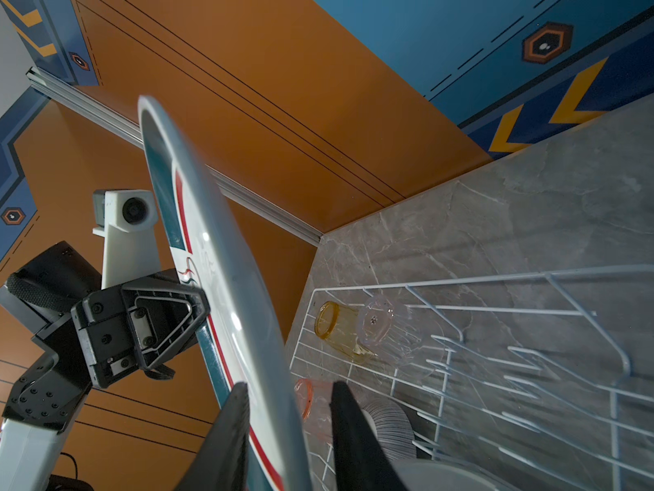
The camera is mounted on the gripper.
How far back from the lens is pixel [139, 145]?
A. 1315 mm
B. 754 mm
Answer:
B. 754 mm
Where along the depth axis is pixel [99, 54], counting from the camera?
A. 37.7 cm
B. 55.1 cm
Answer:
B. 55.1 cm
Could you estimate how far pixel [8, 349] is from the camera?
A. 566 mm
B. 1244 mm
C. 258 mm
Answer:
A. 566 mm
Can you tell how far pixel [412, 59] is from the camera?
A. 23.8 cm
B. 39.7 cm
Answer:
B. 39.7 cm
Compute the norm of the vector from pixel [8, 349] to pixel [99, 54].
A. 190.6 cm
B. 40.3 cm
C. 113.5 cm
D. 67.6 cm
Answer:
D. 67.6 cm
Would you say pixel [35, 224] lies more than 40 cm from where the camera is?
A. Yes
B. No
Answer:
A. Yes
